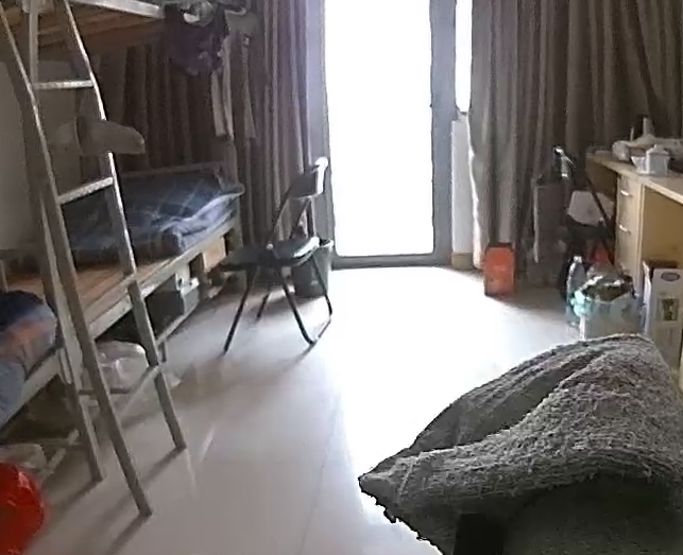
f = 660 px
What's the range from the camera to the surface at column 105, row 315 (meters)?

2.093

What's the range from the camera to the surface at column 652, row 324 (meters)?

2.347

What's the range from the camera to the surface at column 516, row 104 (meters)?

3.447

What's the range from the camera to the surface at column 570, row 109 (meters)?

3.433

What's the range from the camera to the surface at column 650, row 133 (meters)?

3.116

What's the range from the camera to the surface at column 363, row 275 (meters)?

3.822

